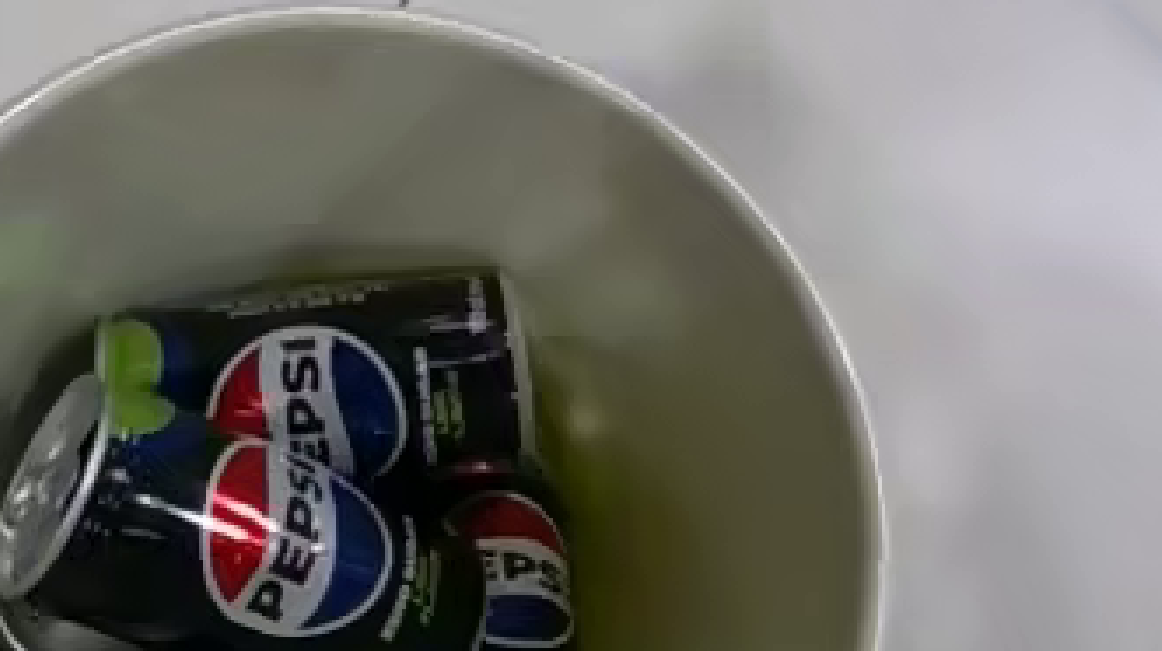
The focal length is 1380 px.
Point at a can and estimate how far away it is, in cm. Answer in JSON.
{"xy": [145, 519], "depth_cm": 28.9}
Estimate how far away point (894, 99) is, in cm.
60.9
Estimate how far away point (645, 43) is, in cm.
59.2
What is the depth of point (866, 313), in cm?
56.4
